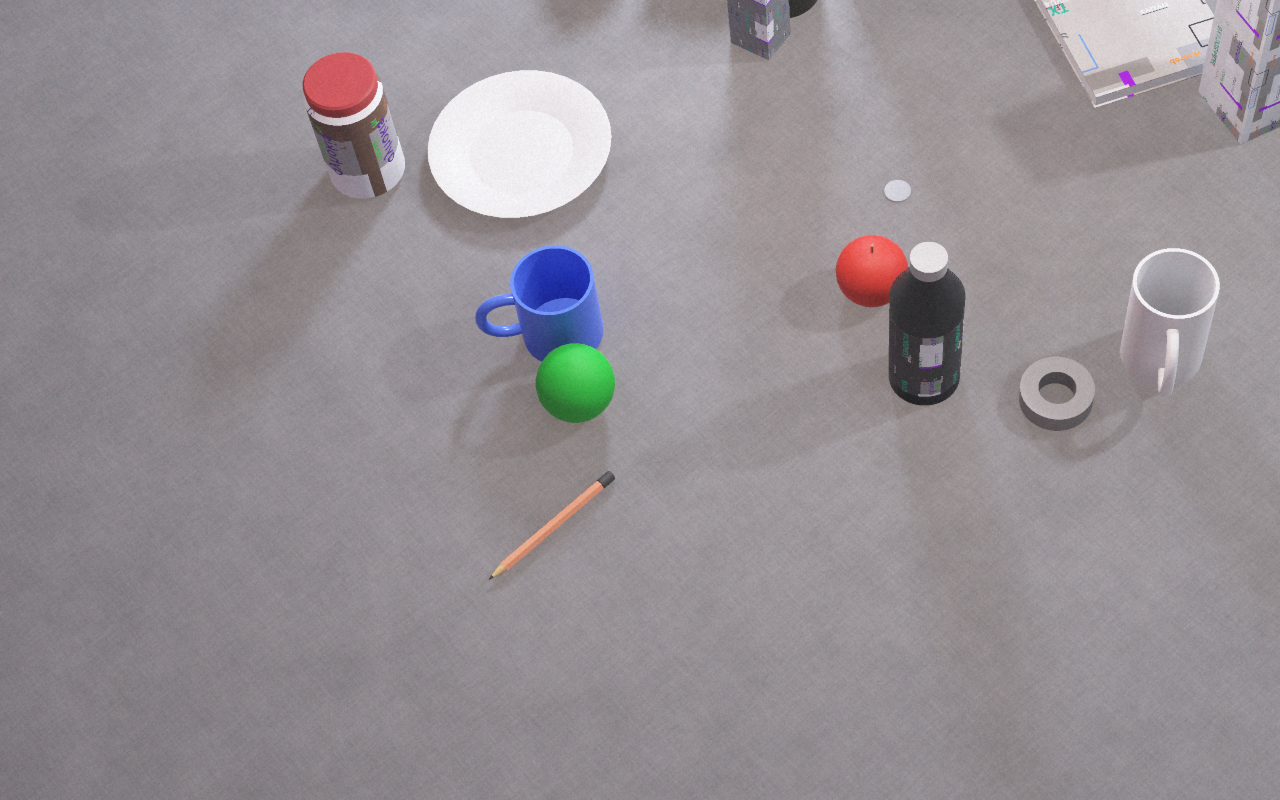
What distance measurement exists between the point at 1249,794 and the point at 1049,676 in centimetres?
17.5

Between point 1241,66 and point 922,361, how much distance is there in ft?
1.339

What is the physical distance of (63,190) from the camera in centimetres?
206.9

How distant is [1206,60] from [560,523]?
0.725 meters

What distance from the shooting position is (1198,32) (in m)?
2.022

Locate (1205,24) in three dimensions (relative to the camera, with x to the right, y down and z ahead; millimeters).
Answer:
(528, -351, 2026)

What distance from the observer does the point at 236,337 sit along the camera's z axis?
1963 millimetres

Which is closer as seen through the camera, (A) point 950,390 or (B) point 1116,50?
(A) point 950,390

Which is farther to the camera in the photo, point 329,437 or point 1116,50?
point 1116,50

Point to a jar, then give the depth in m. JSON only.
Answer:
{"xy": [353, 125], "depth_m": 1.933}

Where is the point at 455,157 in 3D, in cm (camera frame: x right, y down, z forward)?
(-17.3, -22.7, 203.4)

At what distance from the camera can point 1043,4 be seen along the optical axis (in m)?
2.057

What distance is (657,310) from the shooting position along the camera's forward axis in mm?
1936

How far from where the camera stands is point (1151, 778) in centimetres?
167.1

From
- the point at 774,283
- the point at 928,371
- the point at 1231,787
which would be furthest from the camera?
the point at 774,283

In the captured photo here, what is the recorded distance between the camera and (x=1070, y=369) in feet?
6.050

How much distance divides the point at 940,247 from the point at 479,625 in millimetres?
487

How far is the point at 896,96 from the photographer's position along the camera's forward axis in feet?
6.681
